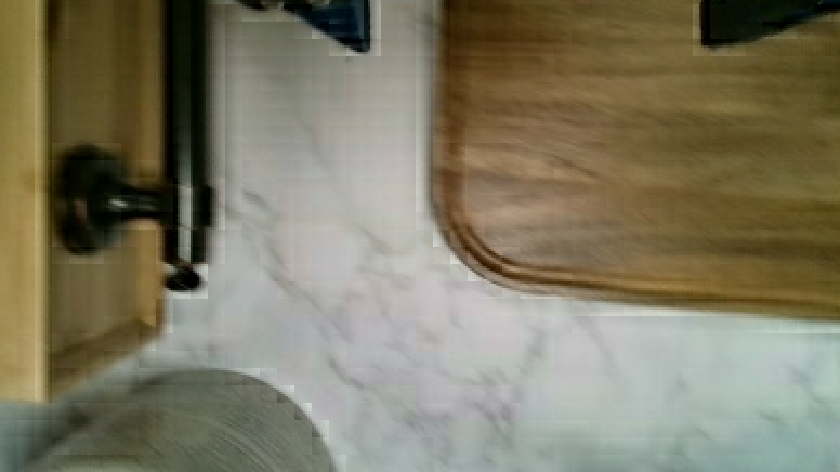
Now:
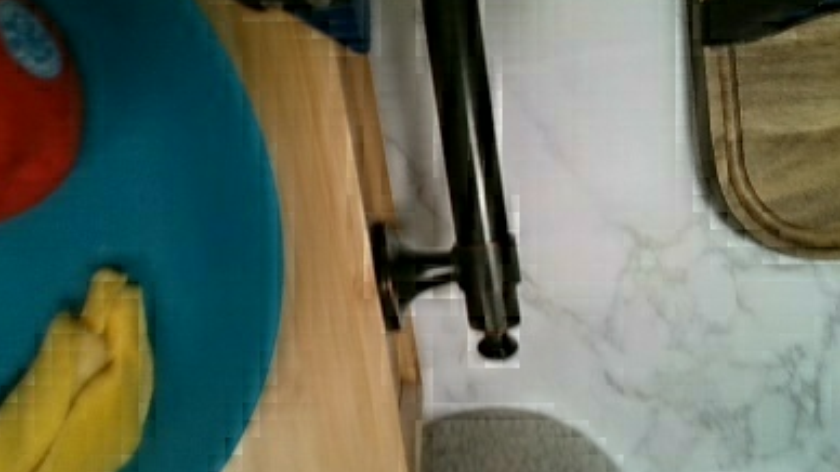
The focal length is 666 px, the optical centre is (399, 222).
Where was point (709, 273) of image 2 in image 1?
[430, 286]
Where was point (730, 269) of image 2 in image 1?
[448, 287]
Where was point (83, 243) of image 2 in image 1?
out of view
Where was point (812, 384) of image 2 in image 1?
[508, 408]
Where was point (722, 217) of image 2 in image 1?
[442, 235]
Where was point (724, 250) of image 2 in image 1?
[444, 268]
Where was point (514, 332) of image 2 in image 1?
[257, 305]
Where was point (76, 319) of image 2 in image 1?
out of view
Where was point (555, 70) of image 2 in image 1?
[328, 85]
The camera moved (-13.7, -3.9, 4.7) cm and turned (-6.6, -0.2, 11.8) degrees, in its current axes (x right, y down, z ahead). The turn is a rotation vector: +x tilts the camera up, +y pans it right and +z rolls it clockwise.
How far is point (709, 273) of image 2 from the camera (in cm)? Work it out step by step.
Match in image 1: (430, 286)
Lens distortion: small
With the camera's turn undone = (430, 286) rotated by (6.6, 0.2, -11.8) degrees = (437, 202)
Parallax in x = 437 - 709 = -272 px
Pixels from centre = 437 - 399 = 38 px
Depth = (focal length · move right - pixels from centre · move ahead) / parallax = (666 · (-13.7) - 38 · 4.7) / (-272) = (-9124.2 - 178.6) / (-272) = -9302.8 / (-272) = 34.2 cm
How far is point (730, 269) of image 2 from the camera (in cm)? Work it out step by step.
Match in image 1: (448, 287)
Lens distortion: small
With the camera's turn undone = (448, 287) rotated by (6.6, 0.2, -11.8) degrees = (454, 199)
Parallax in x = 454 - 730 = -276 px
Pixels from centre = 454 - 399 = 55 px
Depth = (focal length · move right - pixels from centre · move ahead) / parallax = (666 · (-13.7) - 55 · 4.7) / (-276) = (-9124.2 - 258.5) / (-276) = -9382.7 / (-276) = 34.0 cm
